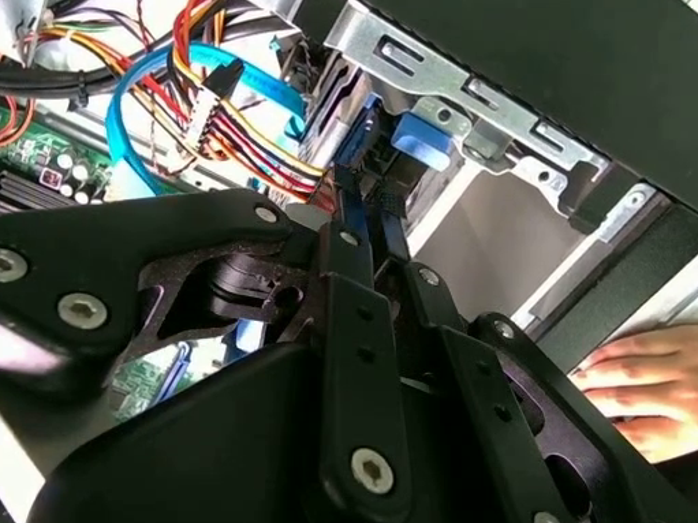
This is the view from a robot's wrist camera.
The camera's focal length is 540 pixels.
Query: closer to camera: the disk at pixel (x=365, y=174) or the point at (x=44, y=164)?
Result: the disk at pixel (x=365, y=174)
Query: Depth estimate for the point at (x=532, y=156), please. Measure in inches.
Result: 6.1 inches
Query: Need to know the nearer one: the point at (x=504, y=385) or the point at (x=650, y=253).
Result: the point at (x=504, y=385)
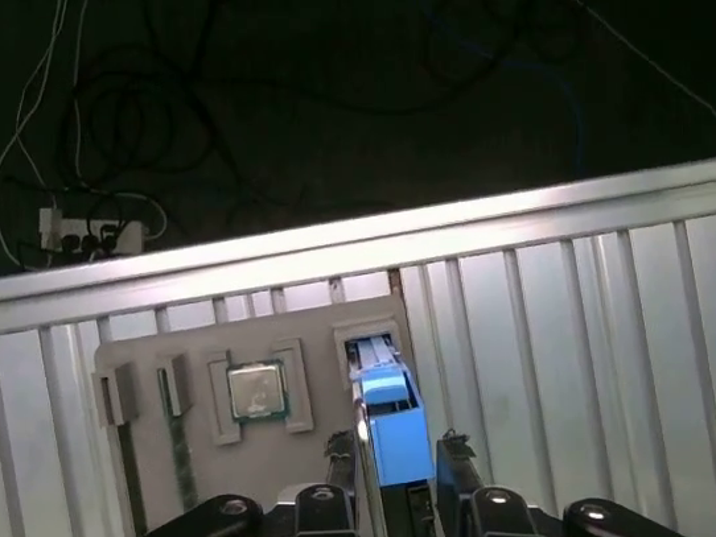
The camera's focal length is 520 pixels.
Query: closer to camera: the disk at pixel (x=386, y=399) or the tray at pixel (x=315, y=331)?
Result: the disk
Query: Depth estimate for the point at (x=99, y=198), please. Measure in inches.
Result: 44.9 inches
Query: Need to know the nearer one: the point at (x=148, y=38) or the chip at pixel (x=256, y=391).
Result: the chip at pixel (x=256, y=391)
